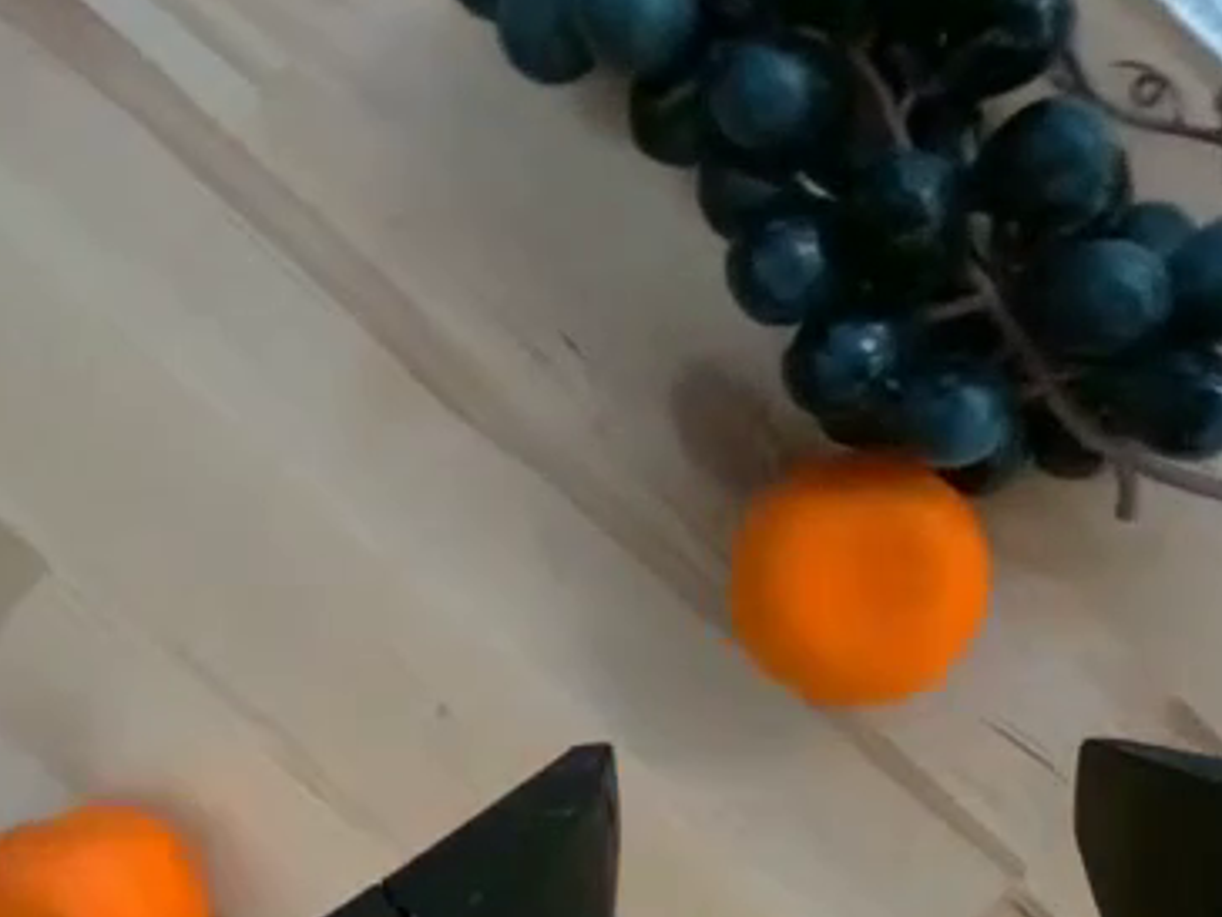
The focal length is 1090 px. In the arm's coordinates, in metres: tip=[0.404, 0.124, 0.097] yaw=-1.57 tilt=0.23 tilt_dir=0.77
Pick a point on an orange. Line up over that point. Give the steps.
Orange: pixel (861, 562)
Going straight down, the gripper lands at: (887, 642)
Offset right in the image ≈ -0.004 m
Offset up in the image ≈ 0.013 m
Image right, in the arm's axes = (cos(yaw), sin(yaw)) = (cos(-1.57), sin(-1.57)) = (0.001, -1.000)
Image up, in the arm's axes = (-sin(yaw), cos(yaw)) = (1.000, 0.001)
Move = offset right × image right + offset up × image up = -0.004 × (0.001, -1.000) + 0.013 × (1.000, 0.001) = (0.013, 0.004) m
New position = tip + move = (0.404, 0.124) + (0.013, 0.004) = (0.417, 0.128) m
Distance to move = √(0.013² + 0.004²) = 0.014 m
Lined up already (within 0.02 m)? 0.014 < 0.02, so yes
